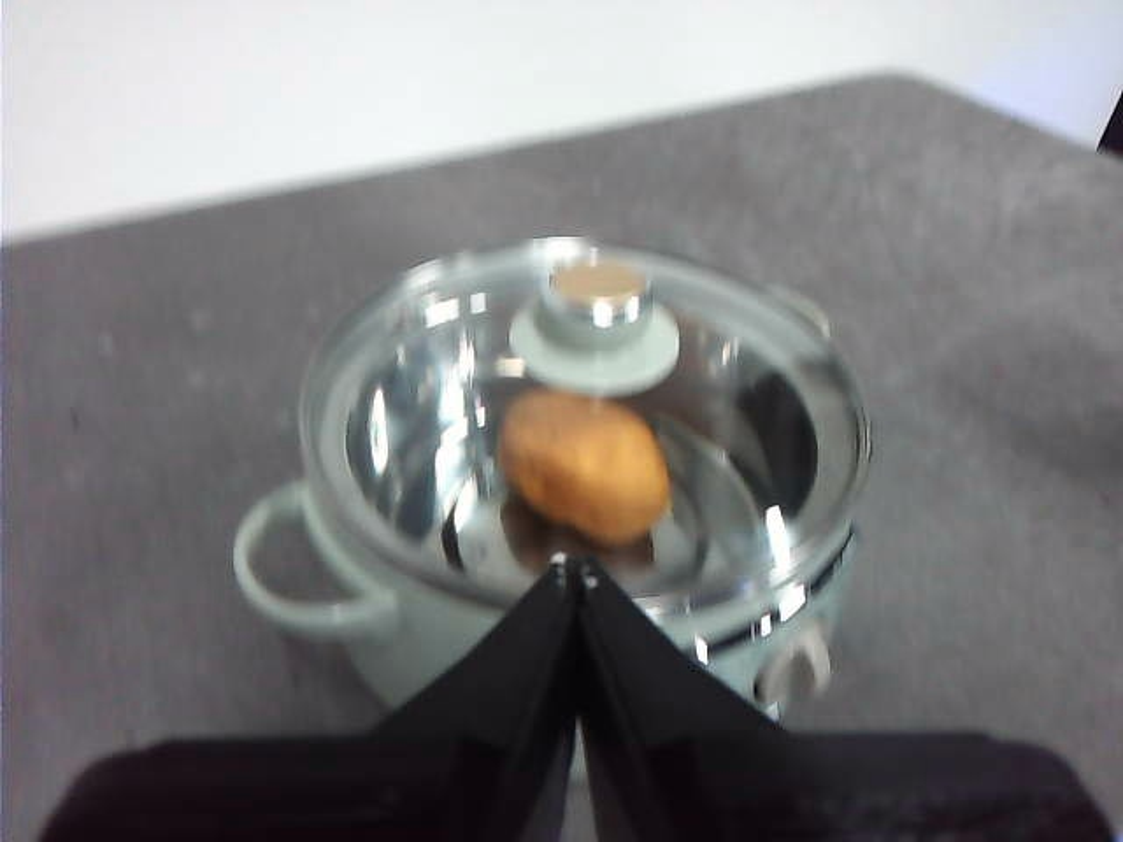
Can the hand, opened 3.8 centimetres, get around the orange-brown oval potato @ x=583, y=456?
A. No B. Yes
A
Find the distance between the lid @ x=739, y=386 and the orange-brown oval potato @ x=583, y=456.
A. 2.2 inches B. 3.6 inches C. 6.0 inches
B
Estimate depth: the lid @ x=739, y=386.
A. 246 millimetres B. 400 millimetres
B
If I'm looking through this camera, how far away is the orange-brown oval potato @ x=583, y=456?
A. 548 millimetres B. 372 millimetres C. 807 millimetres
B
